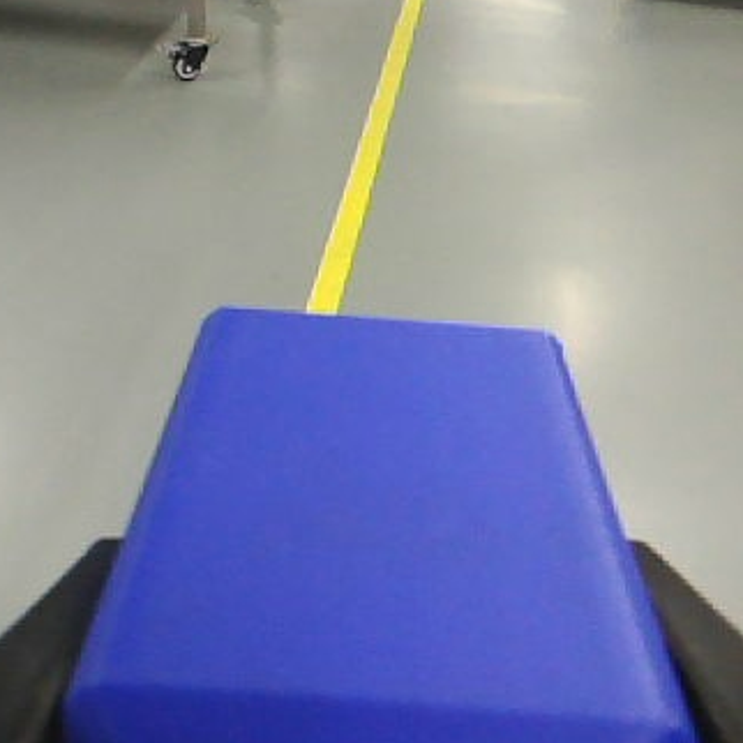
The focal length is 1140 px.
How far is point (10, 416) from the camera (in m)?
1.73
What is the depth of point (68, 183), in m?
2.38
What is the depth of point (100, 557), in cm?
11.5
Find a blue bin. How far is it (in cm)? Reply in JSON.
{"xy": [377, 471], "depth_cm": 12.5}
